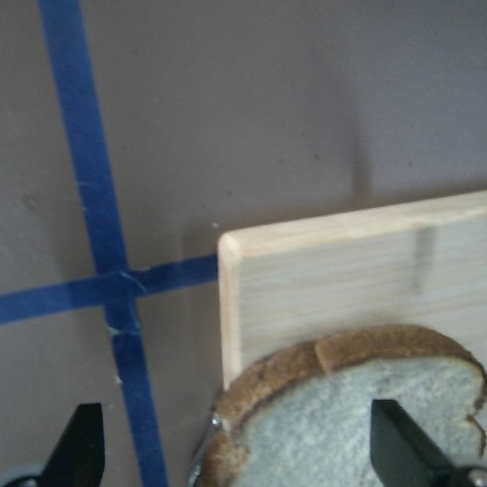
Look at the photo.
**Question:** Seen through the front of a slide of this image, which side holds the cutting board at (434, 264), right or left?
**Answer:** right

**Question:** Which side of the frame, left or right, holds the cutting board at (434, 264)?
**Answer:** right

